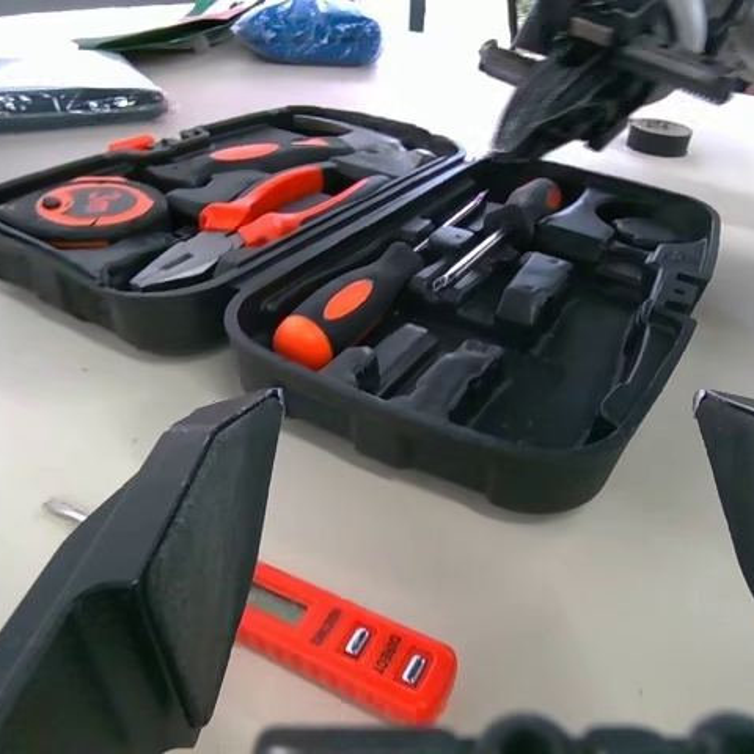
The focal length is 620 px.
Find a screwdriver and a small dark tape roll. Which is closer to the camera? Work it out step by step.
Screwdriver: at (338, 314), depth ~ 21.5 cm
Small dark tape roll: at (655, 137), depth ~ 49.2 cm
Comparison: 21.5 < 49.2
Answer: screwdriver
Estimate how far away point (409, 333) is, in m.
0.226
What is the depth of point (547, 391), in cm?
21.8
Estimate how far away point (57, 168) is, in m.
0.285
